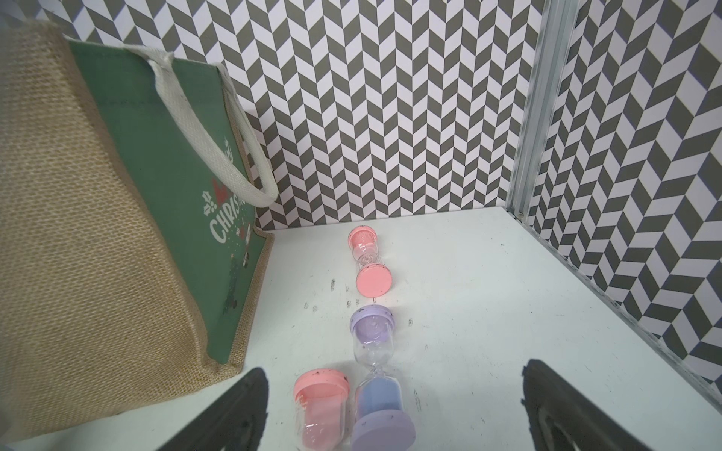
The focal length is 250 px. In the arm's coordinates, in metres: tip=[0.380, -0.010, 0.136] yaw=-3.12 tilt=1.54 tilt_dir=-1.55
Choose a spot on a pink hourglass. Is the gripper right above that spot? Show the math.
Pink hourglass: pixel (320, 410)
Spot straight below the gripper: below the picture
Error right in the picture ≈ -0.045 m
Error up in the picture ≈ 0.047 m
Picture right, in the arm's axes = (cos(yaw), sin(yaw)) = (cos(-3.12), sin(-3.12)) = (-1.000, -0.022)
Picture up, in the arm's axes = (-sin(yaw), cos(yaw)) = (0.022, -1.000)
Move = error right × picture right + error up × picture up = -0.045 × (-1.000, -0.022) + 0.047 × (0.022, -1.000) = (0.046, -0.046) m
Goal = tip + move = (0.380, -0.010) + (0.046, -0.046) = (0.426, -0.056) m
Distance to move = √(0.046² + (-0.046)²) = 0.065 m
Lined up (within 0.02 m)? 0.065 ≥ 0.02, so no
